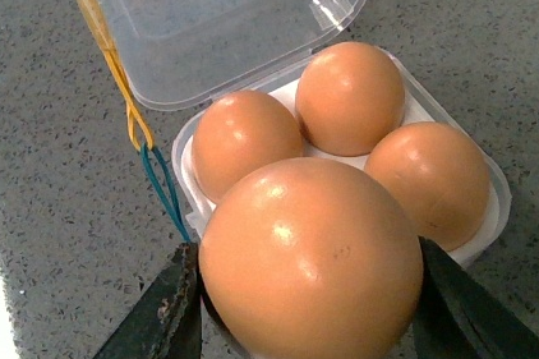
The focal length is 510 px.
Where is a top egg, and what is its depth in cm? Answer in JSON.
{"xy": [349, 102], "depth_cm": 17.8}
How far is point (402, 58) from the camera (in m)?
0.26
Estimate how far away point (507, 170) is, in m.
0.21
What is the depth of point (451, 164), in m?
0.15
